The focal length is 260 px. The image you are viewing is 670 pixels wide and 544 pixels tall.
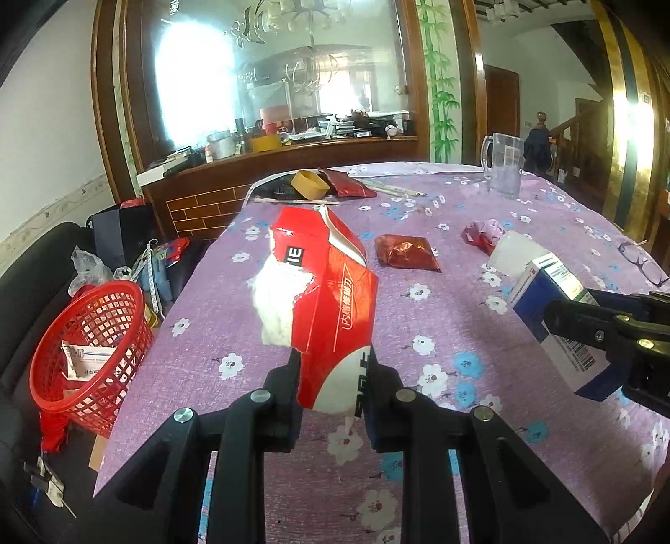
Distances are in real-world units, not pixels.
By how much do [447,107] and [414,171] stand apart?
51.7cm

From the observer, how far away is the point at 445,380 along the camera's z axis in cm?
16.5

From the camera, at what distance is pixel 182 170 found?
0.86 meters

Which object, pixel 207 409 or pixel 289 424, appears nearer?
pixel 289 424

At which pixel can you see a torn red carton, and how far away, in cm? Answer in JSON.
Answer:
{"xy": [331, 293], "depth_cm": 8.9}

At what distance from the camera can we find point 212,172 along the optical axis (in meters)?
0.85

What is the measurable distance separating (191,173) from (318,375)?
1.07 m

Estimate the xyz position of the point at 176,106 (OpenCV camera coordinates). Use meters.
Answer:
(-0.767, -0.845, 0.870)

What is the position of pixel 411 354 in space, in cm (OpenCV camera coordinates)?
(6.1, 5.8, 18.9)

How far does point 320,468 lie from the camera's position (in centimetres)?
12.4

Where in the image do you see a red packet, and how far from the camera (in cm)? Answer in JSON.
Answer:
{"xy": [348, 186], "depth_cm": 49.4}

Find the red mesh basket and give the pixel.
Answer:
[90, 343]

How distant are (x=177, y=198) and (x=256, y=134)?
44.5cm

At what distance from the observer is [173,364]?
0.626 ft

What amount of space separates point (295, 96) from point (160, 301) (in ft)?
3.00

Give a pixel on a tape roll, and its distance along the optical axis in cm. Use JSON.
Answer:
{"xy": [310, 184], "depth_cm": 47.0}

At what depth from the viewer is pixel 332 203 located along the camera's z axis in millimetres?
477

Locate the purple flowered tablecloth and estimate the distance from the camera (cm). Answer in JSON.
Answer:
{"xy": [504, 380], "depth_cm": 15.2}

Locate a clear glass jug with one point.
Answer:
[505,170]

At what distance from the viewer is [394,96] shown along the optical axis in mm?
832

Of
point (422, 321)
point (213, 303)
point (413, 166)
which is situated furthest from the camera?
point (413, 166)

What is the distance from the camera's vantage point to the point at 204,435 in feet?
0.20

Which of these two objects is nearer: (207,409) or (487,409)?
(487,409)
